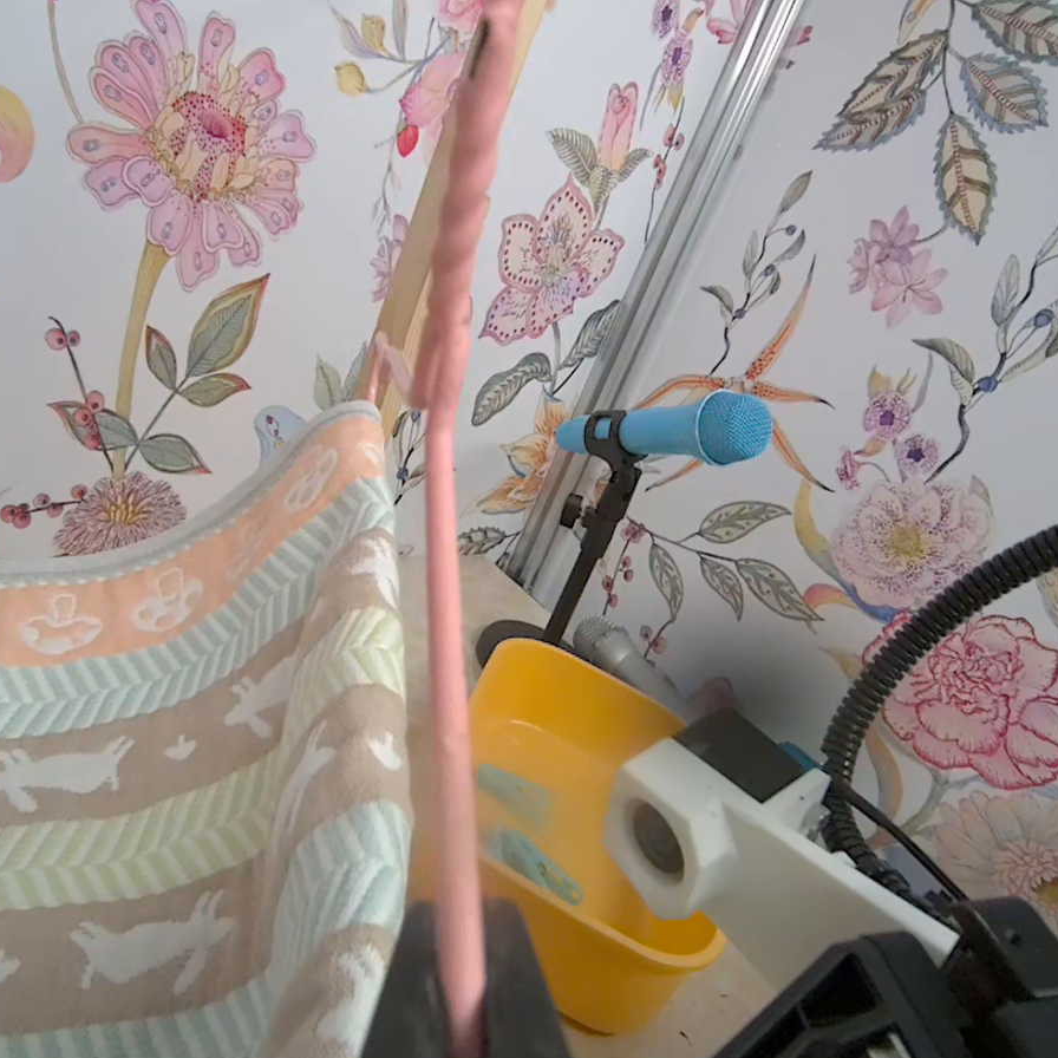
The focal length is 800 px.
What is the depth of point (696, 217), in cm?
80.8
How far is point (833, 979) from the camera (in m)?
0.14
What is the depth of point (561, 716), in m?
0.61
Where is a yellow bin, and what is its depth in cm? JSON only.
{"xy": [561, 722], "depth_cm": 60.8}
